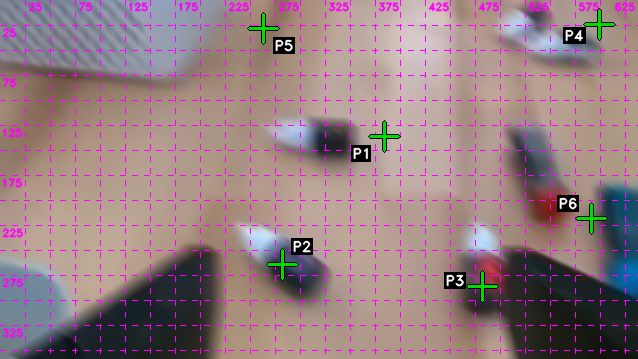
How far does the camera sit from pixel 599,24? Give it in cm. 52.2cm
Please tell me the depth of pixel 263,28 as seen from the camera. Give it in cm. 50.9cm
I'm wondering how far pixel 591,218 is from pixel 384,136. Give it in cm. 12.4cm
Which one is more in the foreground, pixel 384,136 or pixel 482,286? pixel 482,286
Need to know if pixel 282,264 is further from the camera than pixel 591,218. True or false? false
